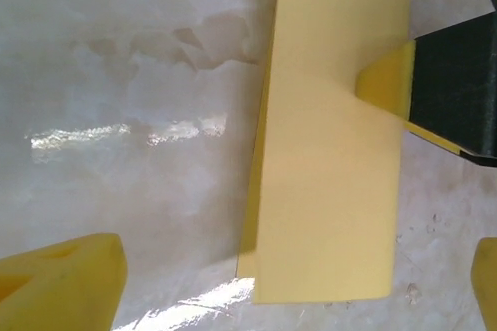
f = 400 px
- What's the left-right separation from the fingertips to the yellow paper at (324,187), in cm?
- 1.2 cm right
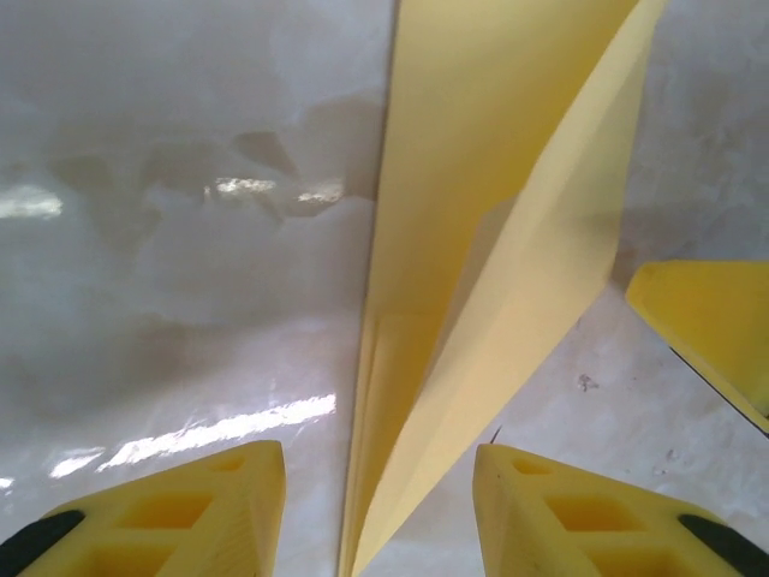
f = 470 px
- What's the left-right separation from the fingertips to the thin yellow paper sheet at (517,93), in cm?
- 3.9 cm right
